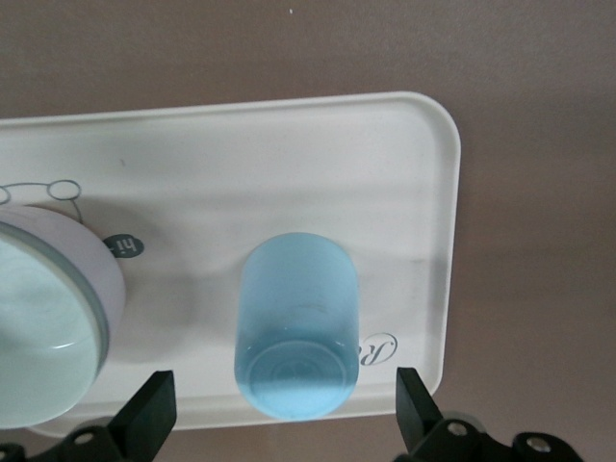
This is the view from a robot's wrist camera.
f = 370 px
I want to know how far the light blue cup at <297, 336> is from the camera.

approximately 15.8 centimeters

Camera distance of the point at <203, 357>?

approximately 25.9 centimeters

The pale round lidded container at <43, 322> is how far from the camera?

approximately 22.7 centimeters

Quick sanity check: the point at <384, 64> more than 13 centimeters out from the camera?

yes

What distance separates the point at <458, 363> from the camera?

approximately 27.1 centimeters

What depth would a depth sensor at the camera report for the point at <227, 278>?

approximately 23.7 centimeters

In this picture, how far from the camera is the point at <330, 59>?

approximately 19.3 centimeters

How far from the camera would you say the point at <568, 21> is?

approximately 19.0 centimeters

